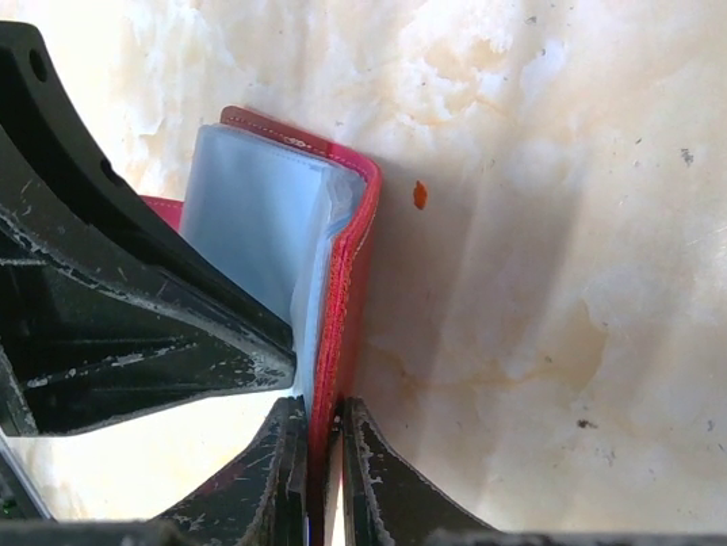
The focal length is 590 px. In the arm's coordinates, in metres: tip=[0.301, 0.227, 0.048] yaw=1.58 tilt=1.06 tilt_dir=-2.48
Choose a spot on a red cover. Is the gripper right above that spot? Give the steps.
Red cover: at (339, 344)
Spot straight below the gripper: (415, 391)
Offset right in the image ~ 0.007 m, ignoring height (the point only appears left of the landing spot because of the viewpoint)
Offset up in the image ~ 0.018 m
Image right, in the arm's axes = (cos(yaw), sin(yaw)) = (cos(1.58), sin(1.58)) = (-0.009, 1.000)
Image up, in the arm's axes = (-sin(yaw), cos(yaw)) = (-1.000, -0.009)
Move = offset right * image right + offset up * image up = 0.007 * (-0.009, 1.000) + 0.018 * (-1.000, -0.009) = (-0.018, 0.007) m
Target = tip + move = (0.301, 0.227) + (-0.018, 0.007) = (0.283, 0.234) m
Distance to move = sqrt((-0.018)**2 + 0.007**2) = 0.019 m
Lined up (within 0.02 m)? 0.019 < 0.02, so yes
